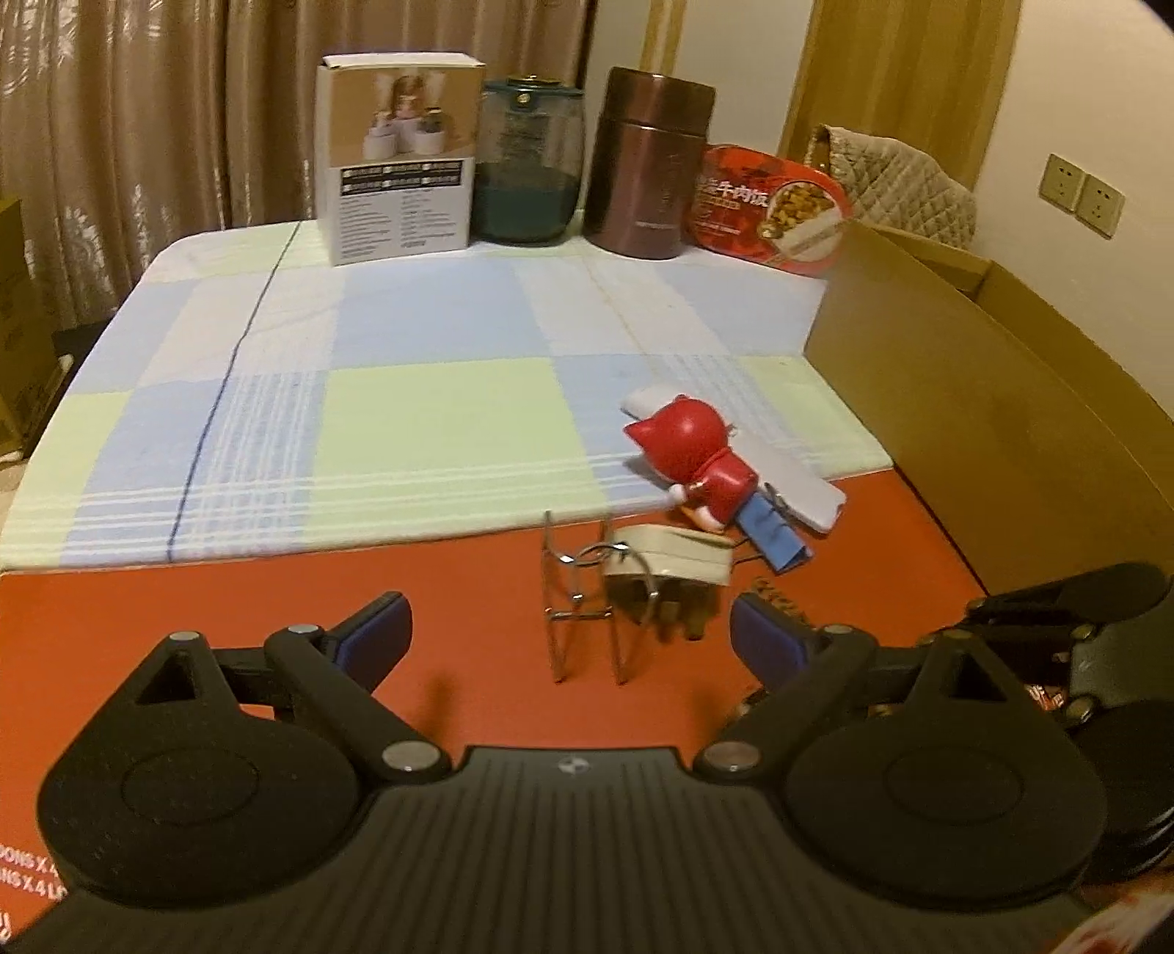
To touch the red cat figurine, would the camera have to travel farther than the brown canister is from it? No.
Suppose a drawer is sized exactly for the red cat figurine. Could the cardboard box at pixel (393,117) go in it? No.
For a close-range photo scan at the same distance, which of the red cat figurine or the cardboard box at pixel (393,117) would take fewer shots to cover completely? The red cat figurine.
